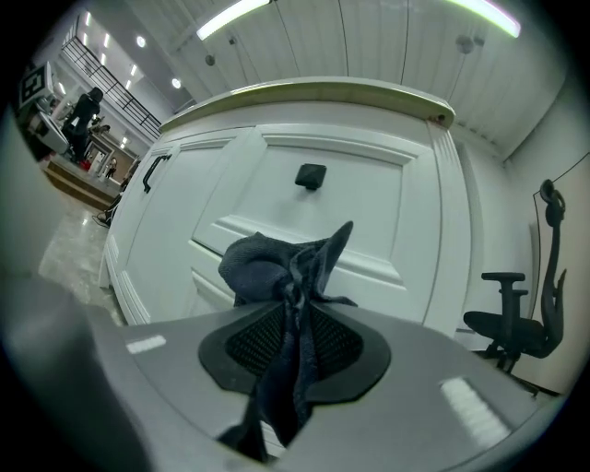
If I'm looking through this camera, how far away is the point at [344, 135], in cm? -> 15.9
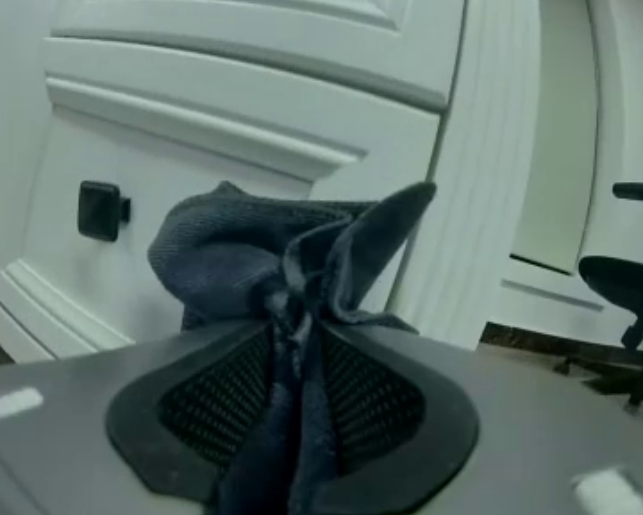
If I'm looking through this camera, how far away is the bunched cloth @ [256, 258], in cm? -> 11.0
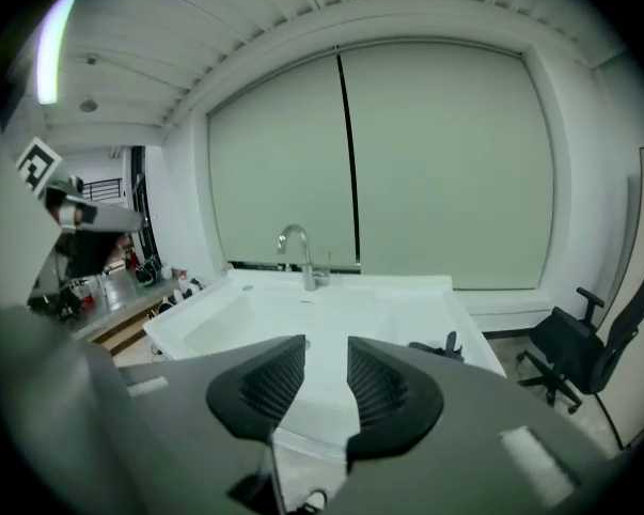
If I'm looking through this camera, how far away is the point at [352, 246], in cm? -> 123.5
